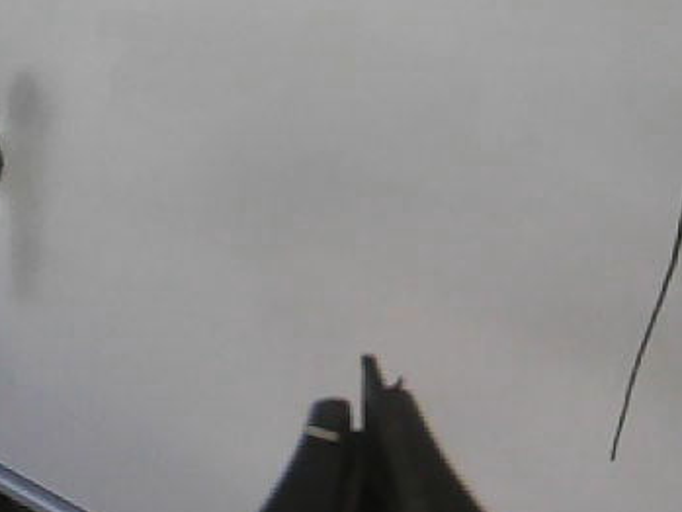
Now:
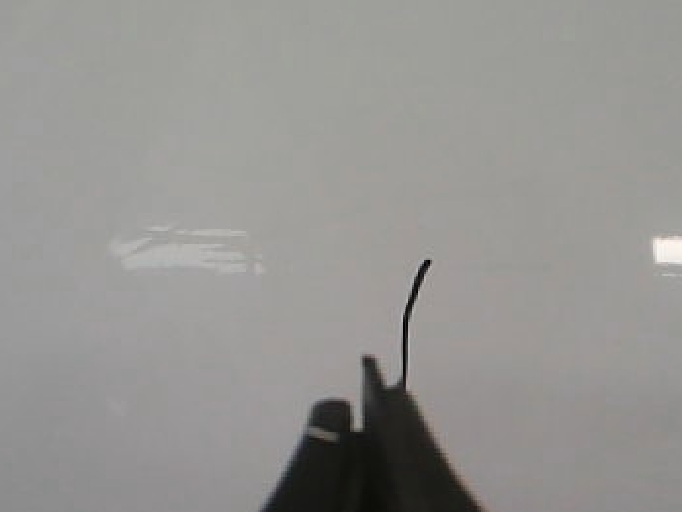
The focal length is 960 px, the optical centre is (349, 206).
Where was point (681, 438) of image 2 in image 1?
out of view
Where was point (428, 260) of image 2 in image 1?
out of view
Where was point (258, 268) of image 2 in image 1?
[525, 80]
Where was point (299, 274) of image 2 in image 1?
[573, 94]
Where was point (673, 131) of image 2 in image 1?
out of view
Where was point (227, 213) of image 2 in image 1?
[495, 11]
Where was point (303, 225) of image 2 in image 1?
[586, 37]
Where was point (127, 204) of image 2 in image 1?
out of view
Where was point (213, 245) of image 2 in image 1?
[476, 46]
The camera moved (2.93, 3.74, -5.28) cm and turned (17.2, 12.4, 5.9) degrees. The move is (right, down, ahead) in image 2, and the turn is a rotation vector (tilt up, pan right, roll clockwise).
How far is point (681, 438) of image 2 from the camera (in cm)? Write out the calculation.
Same point in image 1: out of view, so can't triangulate
Estimated depth ≈ 37.9 cm
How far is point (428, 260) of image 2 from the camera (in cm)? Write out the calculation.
Same point in image 1: out of view, so can't triangulate
Estimated depth ≈ 42.7 cm
